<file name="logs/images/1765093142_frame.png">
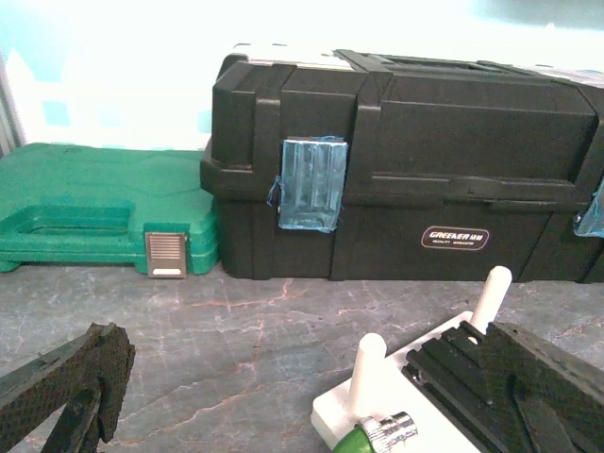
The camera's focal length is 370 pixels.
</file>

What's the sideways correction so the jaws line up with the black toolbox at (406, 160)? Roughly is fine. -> Right 7 cm.
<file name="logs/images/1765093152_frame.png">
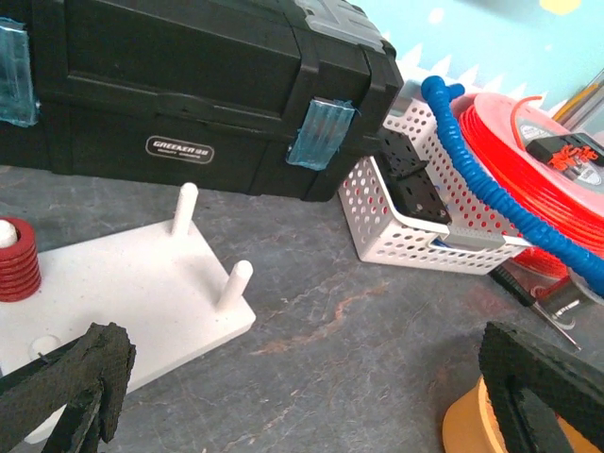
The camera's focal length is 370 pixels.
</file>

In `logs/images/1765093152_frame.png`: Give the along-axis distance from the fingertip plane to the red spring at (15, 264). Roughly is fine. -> 11 cm.
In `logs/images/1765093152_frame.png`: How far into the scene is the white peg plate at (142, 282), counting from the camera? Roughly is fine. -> 28 cm.
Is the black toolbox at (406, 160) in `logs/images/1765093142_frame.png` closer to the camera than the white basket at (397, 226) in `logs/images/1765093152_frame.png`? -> Yes.
